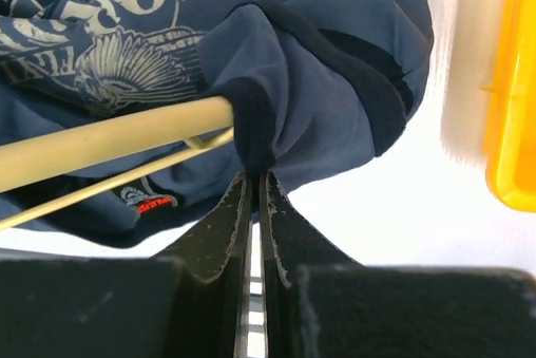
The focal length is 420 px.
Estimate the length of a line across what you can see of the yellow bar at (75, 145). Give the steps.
Actual size ≈ 1.1 cm
Edge pixels: (71, 129), (82, 167)
Size in pixels = √((82 - 71)² + (167 - 129)²) = 40 px
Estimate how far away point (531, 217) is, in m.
0.285
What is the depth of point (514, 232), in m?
0.289
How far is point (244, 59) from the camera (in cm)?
16.6
